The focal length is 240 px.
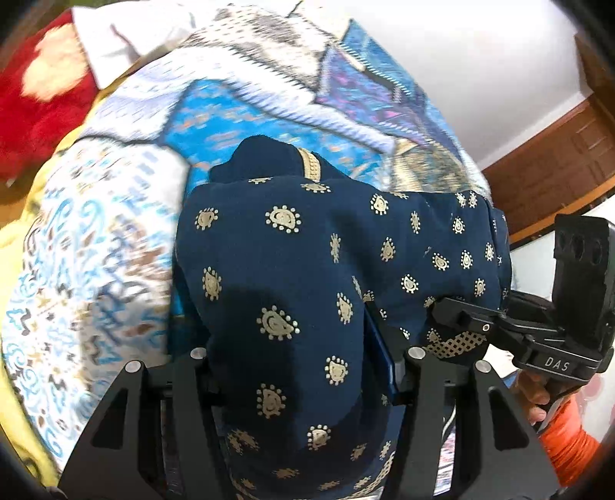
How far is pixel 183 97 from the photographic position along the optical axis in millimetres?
156

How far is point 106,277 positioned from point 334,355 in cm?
11.4

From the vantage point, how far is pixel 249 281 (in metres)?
0.072

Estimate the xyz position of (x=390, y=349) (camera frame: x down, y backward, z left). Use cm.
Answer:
(3.8, -7.8, -3.0)

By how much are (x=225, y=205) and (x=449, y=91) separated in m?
1.845

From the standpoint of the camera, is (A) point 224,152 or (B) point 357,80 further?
(B) point 357,80

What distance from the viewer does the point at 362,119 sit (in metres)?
0.293

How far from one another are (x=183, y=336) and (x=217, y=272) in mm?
67

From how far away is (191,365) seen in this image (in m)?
0.068

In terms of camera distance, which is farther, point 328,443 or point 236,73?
point 236,73

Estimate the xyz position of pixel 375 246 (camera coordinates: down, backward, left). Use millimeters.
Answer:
(0, -100, -29)

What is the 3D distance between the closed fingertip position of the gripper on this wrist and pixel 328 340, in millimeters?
58

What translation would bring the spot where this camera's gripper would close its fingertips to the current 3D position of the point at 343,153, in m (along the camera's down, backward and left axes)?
(-0.146, -0.132, -0.042)

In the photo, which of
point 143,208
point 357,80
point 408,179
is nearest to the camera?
point 143,208

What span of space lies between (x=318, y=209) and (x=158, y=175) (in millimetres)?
112

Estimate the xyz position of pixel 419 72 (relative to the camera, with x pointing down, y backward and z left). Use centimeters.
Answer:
(-112.2, -107.8, -71.3)

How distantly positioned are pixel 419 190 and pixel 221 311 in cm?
30.7

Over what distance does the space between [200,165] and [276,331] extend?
14.9cm

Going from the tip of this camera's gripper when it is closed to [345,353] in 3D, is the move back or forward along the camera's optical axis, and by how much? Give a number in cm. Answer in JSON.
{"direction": "back", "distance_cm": 5.6}

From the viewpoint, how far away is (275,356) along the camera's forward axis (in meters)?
0.066

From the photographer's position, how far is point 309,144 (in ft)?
0.822

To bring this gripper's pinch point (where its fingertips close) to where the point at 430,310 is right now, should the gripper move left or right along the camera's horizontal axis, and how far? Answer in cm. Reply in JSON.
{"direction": "right", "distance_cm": 8.0}

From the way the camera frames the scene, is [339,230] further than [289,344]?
Yes

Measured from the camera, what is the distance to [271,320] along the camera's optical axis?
0.069 meters

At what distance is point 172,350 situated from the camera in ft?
0.337

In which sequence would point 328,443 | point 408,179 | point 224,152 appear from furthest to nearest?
1. point 408,179
2. point 224,152
3. point 328,443

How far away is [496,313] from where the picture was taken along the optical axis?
0.111 m
